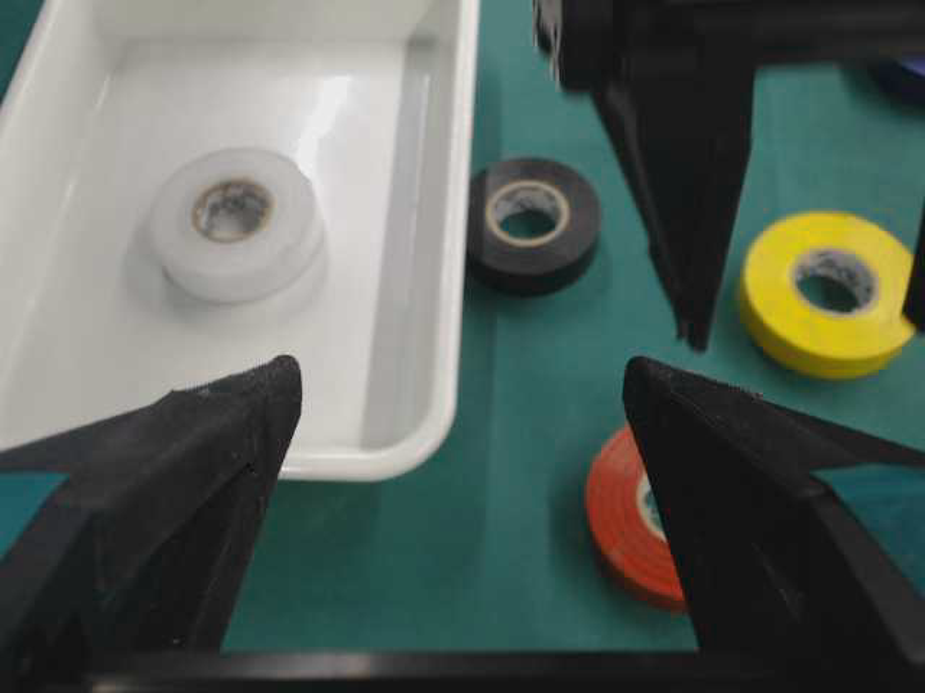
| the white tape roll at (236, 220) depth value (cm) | 43.1 |
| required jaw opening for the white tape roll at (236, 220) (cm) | 7.4 |
